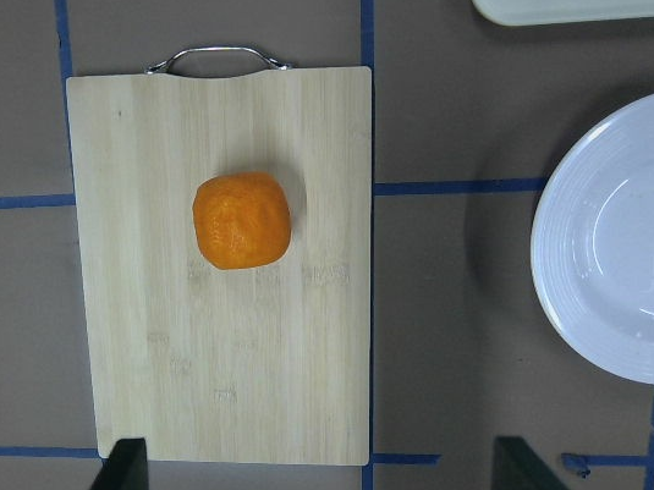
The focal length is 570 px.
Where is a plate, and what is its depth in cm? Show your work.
Location: (594, 234)
Endpoints: (594, 127), (594, 363)
Size in pixels = 363 - 127 = 236 px
Physical size ~ 18.1 cm
Distance = focal length * physical size / size in pixels = 570 * 18.1 / 236 = 43.7 cm
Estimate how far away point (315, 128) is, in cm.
44.0
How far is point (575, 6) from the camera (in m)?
0.415
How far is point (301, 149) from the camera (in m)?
0.444
